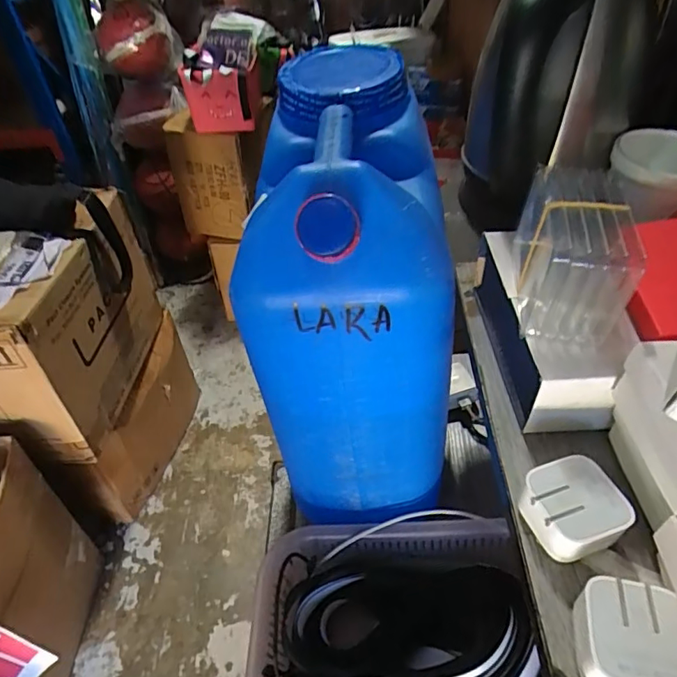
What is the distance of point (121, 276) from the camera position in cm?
127.5

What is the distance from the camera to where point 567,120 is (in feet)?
1.391

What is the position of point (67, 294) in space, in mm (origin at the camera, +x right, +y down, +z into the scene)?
(-565, -91, 1085)

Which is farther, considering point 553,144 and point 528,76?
point 553,144

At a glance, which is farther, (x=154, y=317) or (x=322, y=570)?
(x=154, y=317)

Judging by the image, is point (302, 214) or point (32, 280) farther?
point (32, 280)

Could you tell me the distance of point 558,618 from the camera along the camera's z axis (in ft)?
0.857

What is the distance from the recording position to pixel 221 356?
1.969 metres

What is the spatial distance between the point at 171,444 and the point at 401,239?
1466 millimetres

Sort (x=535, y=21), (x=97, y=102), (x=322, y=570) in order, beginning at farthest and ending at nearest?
1. (x=97, y=102)
2. (x=322, y=570)
3. (x=535, y=21)

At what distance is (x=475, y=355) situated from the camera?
0.397 meters

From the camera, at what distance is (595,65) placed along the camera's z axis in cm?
40.4

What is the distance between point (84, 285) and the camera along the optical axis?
1.144m

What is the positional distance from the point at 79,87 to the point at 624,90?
7.854 feet

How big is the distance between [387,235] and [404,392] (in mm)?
138

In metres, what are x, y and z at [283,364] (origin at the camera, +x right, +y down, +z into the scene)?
(-0.041, 0.020, 0.392)

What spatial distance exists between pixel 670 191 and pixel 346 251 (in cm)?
27.4

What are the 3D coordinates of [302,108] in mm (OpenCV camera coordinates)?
(-32, -203, 459)

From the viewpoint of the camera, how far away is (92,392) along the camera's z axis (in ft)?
3.808

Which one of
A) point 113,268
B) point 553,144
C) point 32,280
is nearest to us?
point 553,144

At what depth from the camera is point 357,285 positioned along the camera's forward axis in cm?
34.6

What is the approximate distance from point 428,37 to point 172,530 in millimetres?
1559

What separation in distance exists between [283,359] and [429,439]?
0.176 metres
